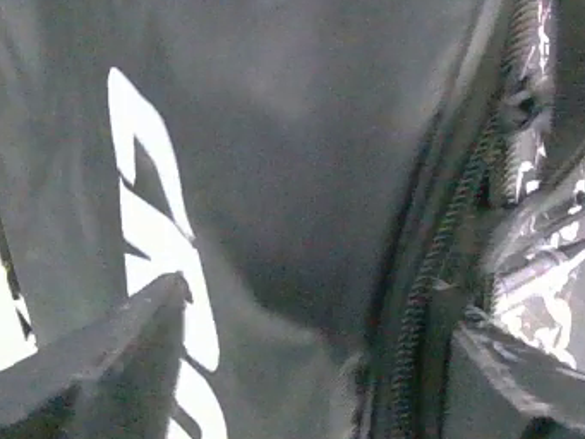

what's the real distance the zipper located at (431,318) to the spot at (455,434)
around 2.1 centimeters
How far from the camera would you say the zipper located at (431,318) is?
around 12.0 centimeters
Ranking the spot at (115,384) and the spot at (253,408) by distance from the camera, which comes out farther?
the spot at (253,408)
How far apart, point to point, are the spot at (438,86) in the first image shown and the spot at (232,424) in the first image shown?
around 10.0 centimeters
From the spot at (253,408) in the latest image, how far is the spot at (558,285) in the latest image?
around 34.5 centimeters
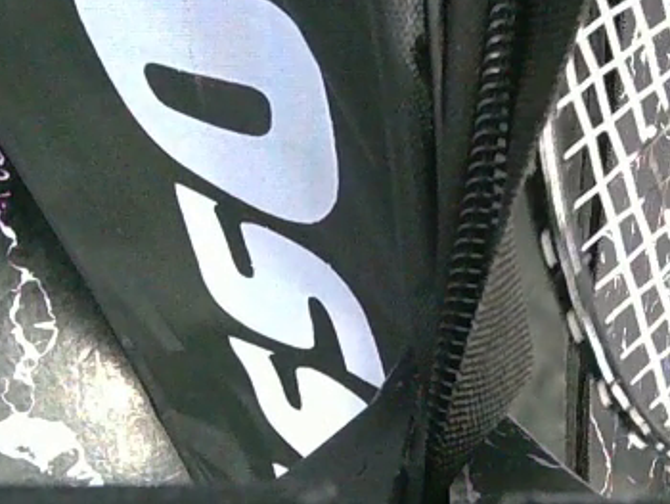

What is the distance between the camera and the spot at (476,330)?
around 8.8 centimeters
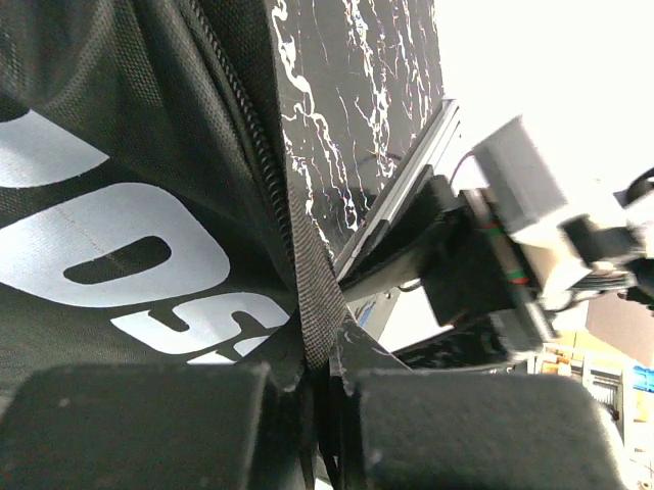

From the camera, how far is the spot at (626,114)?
around 65.8 centimeters
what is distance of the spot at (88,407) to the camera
around 3.1 centimeters
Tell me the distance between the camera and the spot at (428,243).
around 21.6 centimeters
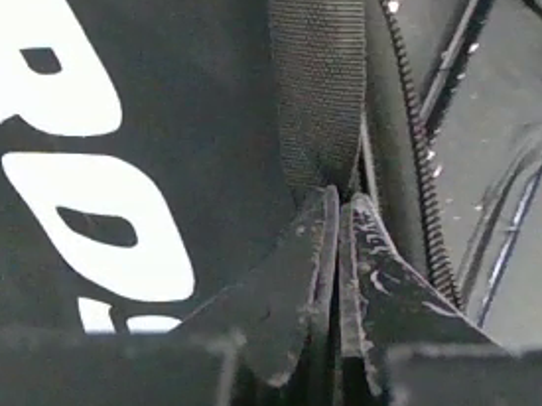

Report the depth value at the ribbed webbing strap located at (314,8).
around 14.1 centimeters
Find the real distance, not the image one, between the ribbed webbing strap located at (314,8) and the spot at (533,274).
around 25.9 centimeters
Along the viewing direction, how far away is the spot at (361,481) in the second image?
around 8.0 centimeters
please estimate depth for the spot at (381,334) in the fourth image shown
around 8.3 centimeters
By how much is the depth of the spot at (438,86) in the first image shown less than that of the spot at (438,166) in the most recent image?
23.3 centimeters
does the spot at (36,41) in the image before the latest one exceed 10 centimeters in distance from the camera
yep
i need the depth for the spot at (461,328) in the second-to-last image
around 18.9 centimeters
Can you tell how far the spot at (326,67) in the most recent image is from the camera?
around 14.4 centimeters
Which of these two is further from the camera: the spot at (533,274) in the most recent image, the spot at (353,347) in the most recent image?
the spot at (533,274) in the most recent image
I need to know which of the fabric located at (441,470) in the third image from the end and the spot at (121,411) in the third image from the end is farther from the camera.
the spot at (121,411) in the third image from the end
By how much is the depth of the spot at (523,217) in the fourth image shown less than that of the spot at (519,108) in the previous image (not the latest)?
36.6 centimeters
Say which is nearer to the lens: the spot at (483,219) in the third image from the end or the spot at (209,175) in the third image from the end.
the spot at (483,219) in the third image from the end
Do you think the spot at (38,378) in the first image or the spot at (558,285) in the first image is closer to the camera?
the spot at (38,378) in the first image
